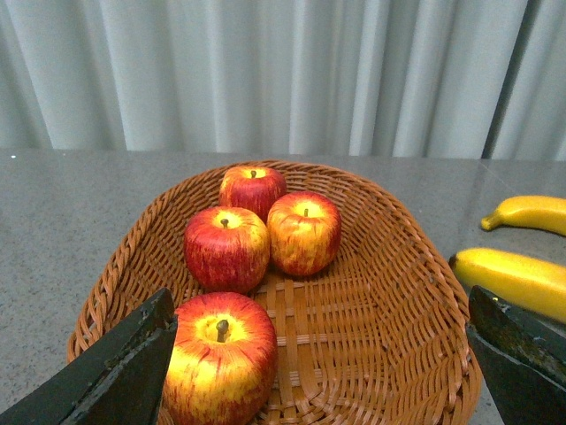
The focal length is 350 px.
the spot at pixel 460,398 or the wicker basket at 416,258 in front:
the spot at pixel 460,398
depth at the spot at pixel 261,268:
28.4 cm
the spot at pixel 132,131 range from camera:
62.5 cm
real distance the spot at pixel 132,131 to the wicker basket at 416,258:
54.4 cm
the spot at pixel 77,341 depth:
19.1 cm
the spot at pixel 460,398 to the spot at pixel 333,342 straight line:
10.4 cm
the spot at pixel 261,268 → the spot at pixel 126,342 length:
21.0 cm
